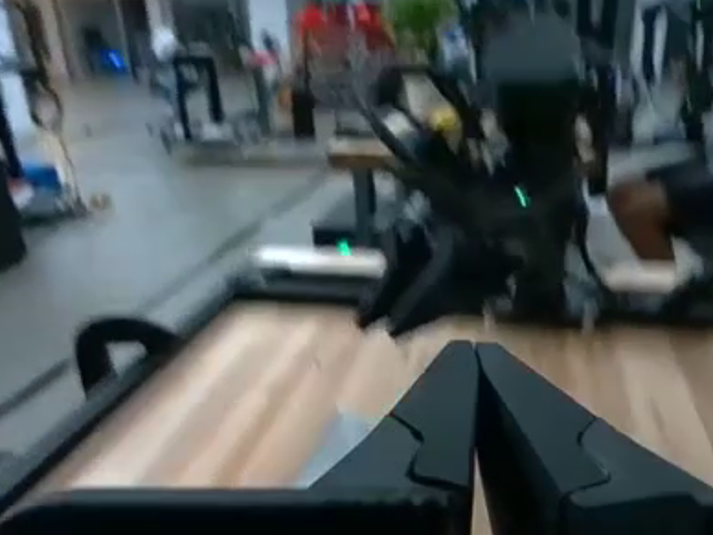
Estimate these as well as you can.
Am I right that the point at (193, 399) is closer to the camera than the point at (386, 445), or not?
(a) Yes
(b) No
b
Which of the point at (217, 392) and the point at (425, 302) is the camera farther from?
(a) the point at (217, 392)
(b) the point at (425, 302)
a
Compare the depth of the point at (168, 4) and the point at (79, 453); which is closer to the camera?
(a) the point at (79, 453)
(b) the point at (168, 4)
a
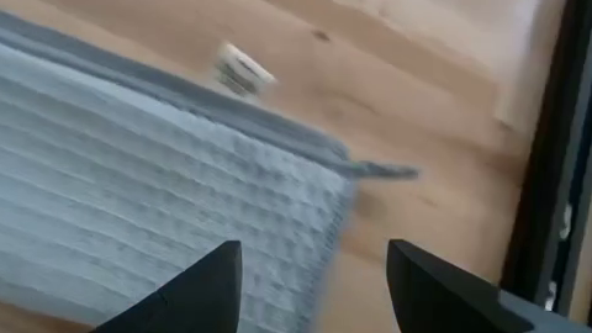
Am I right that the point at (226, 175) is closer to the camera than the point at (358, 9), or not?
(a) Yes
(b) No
a
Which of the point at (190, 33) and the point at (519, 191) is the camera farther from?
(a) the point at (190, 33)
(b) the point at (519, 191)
b
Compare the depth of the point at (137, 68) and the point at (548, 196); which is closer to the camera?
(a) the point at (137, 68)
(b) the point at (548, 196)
a
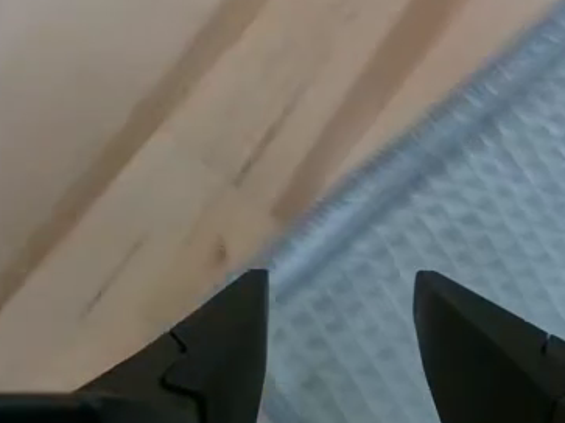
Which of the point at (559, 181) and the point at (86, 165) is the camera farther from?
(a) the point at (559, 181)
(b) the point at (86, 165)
a
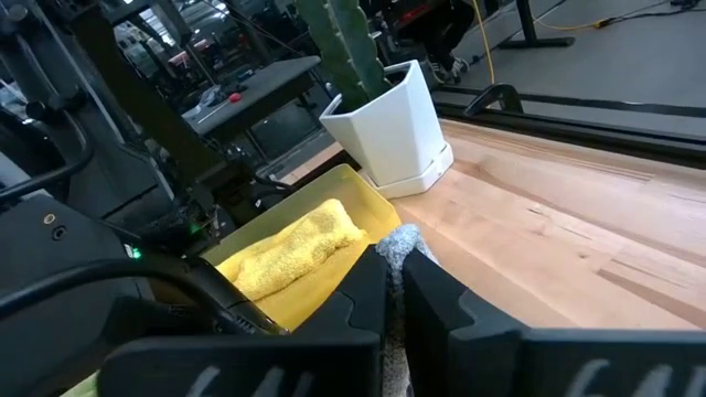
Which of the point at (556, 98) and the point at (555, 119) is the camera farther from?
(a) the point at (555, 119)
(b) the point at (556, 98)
b
